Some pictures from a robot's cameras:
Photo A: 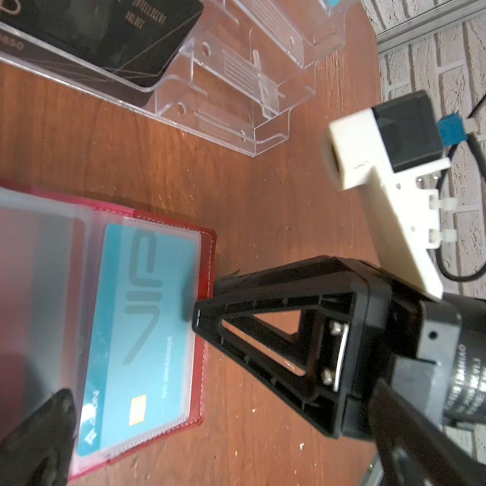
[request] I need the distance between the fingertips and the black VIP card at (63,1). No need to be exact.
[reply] Close to 0.14m.
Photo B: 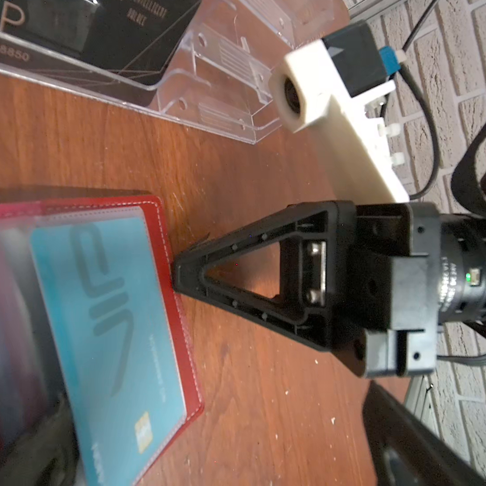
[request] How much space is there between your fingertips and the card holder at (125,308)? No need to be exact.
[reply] About 0.05m straight-line.
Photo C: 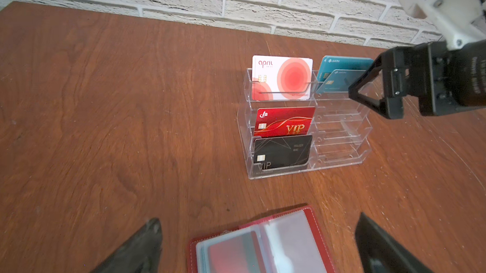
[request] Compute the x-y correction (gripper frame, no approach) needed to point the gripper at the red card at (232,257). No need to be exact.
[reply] The offset is 0.02m to the left and 0.12m down.
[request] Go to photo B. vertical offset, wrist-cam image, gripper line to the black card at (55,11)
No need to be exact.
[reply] Looks like 0.10m up.
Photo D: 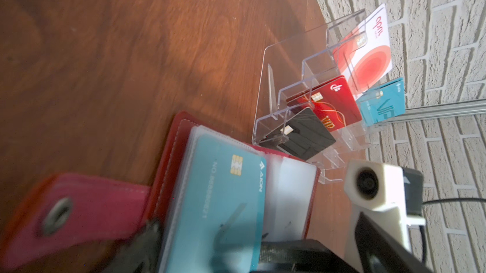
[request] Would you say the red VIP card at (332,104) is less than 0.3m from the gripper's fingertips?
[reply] yes
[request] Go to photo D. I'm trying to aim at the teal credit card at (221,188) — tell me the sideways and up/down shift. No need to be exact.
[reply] 0.02m to the left and 0.01m up should do it.
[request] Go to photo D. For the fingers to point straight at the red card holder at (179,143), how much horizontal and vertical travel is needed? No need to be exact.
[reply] Jog 0.05m to the left and 0.02m up.
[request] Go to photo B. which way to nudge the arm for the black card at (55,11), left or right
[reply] Should be left.
